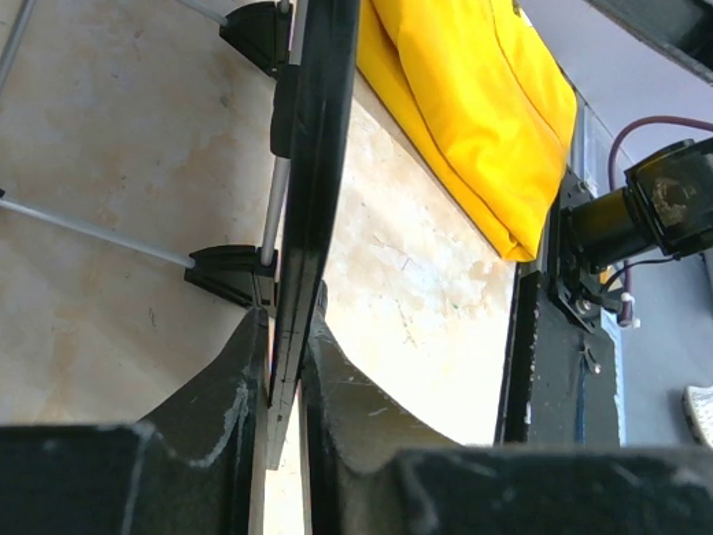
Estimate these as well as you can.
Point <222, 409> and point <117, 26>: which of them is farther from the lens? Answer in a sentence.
Point <117, 26>, it's more distant.
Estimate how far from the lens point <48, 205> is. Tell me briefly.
9 inches or so.
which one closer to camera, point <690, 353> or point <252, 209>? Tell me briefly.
point <252, 209>
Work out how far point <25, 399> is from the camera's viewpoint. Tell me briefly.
Estimated at 8 inches.
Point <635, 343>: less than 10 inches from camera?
no
